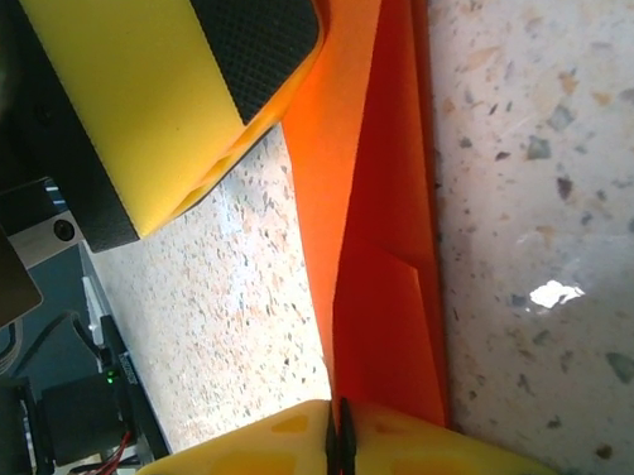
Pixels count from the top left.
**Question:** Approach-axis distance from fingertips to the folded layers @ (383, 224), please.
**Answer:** 6 mm

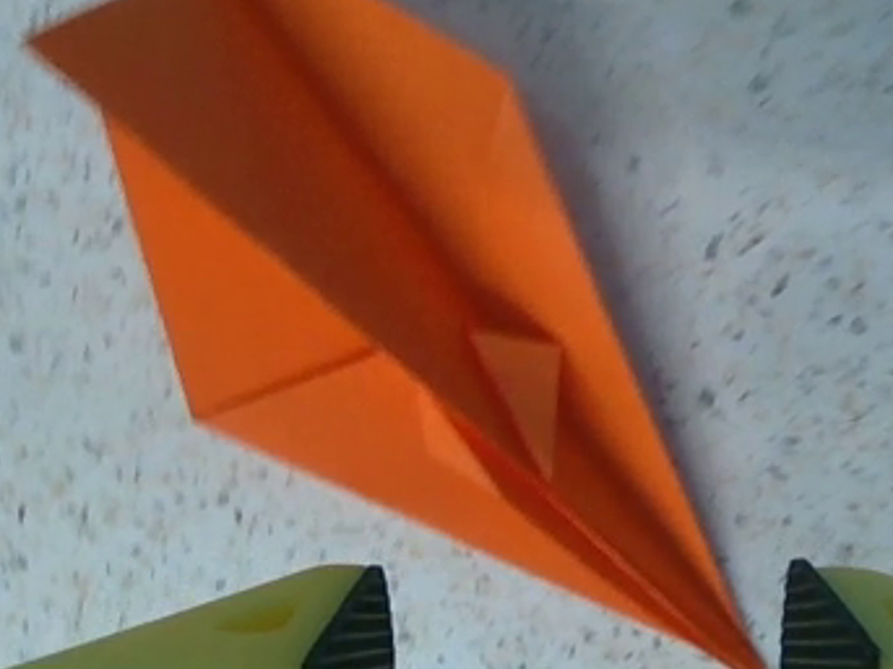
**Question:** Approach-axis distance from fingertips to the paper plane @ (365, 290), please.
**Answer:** 107 mm

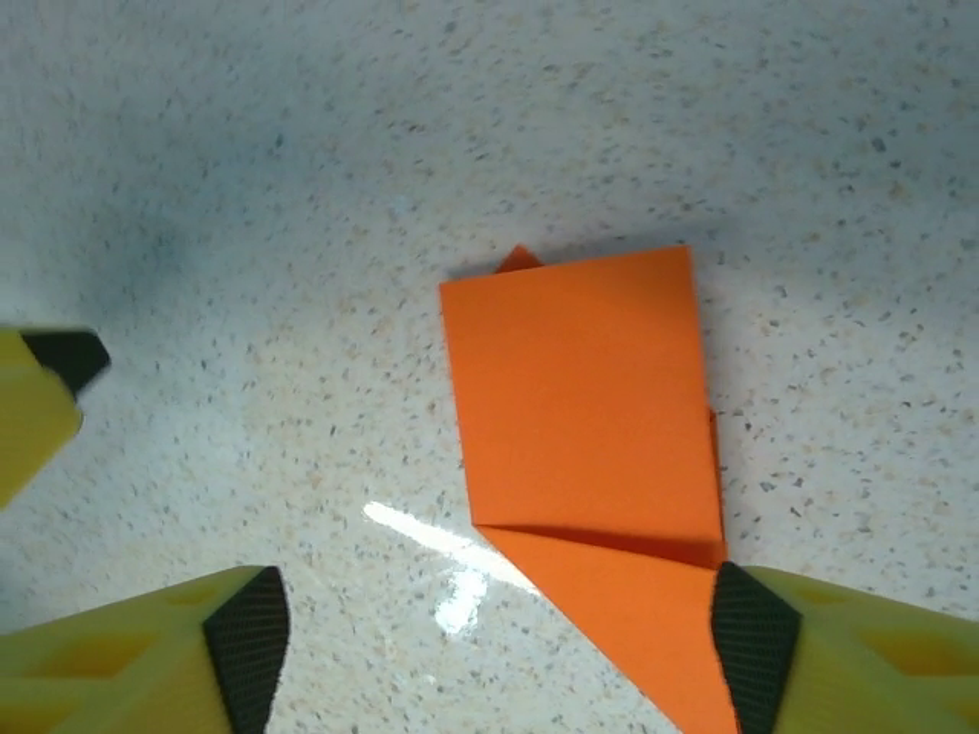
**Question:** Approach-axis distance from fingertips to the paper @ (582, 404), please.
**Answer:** 113 mm

